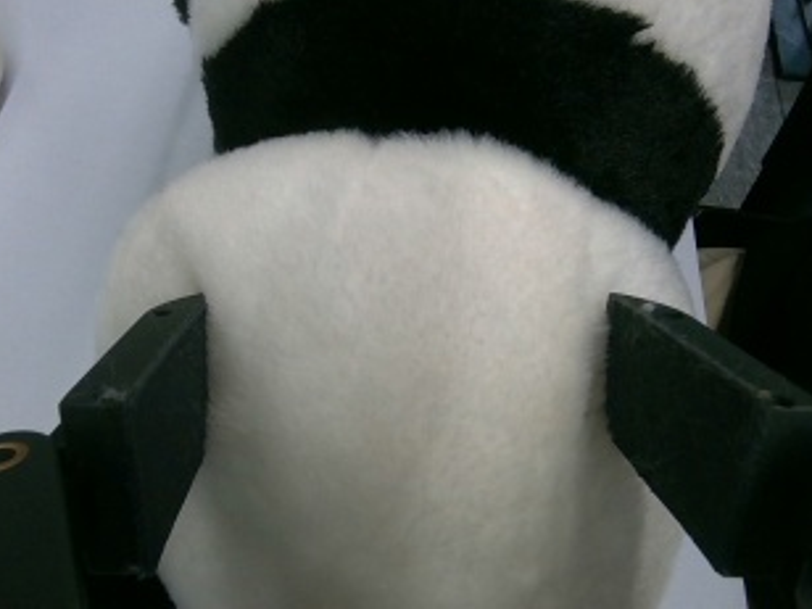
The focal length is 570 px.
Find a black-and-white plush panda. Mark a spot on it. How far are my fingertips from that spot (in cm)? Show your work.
Where the fingertips would meet: pixel (407, 330), depth ≈ 11.4 cm
Black-and-white plush panda: pixel (475, 125), depth ≈ 9.0 cm
Forward = object depth − fingertip depth = 9.0 − 11.4 = -2.4 cm
Right of the fingertips ≈ 0.9 cm
Down from the fingertips ≈ -3.4 cm
Distance = √(forward² + right² + down²) = √((-2.4)² + 0.9² + (-3.4)²) = 4.3 cm
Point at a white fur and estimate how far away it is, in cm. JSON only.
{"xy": [407, 264], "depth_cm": 8.2}
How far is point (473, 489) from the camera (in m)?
0.080
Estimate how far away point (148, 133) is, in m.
0.243
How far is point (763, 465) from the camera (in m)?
0.061
